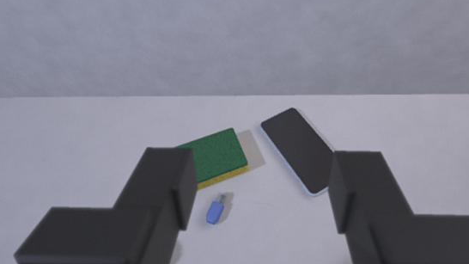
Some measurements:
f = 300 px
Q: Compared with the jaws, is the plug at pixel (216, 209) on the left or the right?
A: left
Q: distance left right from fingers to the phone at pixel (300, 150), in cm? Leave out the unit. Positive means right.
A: 5.3
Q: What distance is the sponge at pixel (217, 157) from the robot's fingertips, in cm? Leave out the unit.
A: 32.8
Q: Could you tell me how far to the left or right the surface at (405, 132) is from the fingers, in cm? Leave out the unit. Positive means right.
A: 21.8
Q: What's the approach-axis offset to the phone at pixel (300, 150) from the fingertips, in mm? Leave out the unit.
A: 281
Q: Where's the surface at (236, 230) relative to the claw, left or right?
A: left
